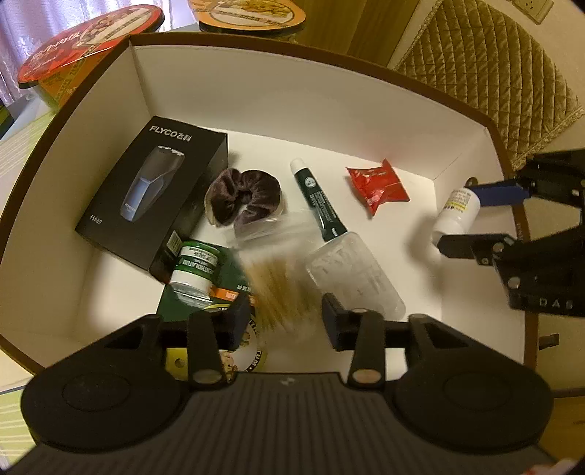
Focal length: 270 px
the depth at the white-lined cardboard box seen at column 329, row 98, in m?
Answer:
0.215
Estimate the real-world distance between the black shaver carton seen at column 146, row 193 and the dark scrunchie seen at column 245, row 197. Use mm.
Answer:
78
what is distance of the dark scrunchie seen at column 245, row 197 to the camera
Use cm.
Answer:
21.3
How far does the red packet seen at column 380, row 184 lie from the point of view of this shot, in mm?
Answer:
245
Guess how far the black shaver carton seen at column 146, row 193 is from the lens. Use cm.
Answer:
18.4
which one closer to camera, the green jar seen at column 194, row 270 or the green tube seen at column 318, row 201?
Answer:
green jar
